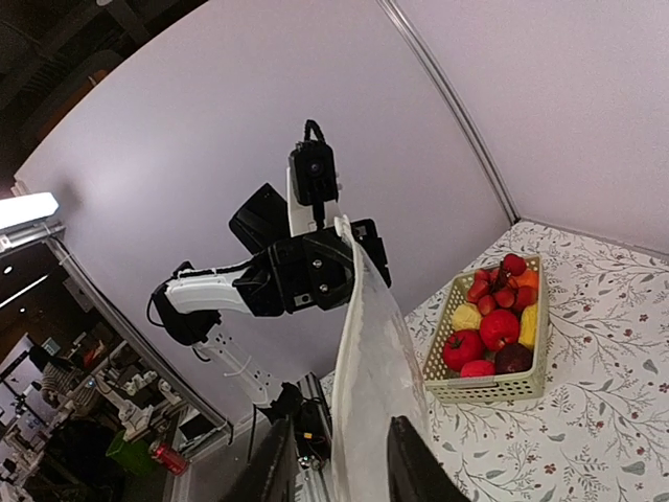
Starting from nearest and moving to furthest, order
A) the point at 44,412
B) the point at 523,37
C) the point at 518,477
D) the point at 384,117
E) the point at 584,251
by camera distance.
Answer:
the point at 518,477 → the point at 523,37 → the point at 584,251 → the point at 384,117 → the point at 44,412

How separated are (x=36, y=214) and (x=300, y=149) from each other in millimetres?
682

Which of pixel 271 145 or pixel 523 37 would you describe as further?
pixel 271 145

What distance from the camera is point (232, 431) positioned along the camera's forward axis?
89.1 centimetres

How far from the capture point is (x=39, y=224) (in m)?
0.610

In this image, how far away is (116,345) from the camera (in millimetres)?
884

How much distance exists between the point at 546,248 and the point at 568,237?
0.199 ft

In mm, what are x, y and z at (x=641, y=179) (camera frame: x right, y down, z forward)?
(542, -124, 463)

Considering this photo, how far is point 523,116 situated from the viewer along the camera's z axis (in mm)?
668

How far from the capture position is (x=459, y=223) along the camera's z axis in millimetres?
941

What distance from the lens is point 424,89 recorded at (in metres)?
0.839

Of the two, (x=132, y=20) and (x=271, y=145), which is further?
(x=132, y=20)

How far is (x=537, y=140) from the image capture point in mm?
674

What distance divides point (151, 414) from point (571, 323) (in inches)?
60.61

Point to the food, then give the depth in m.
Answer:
[491, 335], 0.577 m

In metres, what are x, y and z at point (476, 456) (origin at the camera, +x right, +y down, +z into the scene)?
(0.216, 0.319, 0.458)

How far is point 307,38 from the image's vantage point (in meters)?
0.747

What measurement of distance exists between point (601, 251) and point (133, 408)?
1694 mm
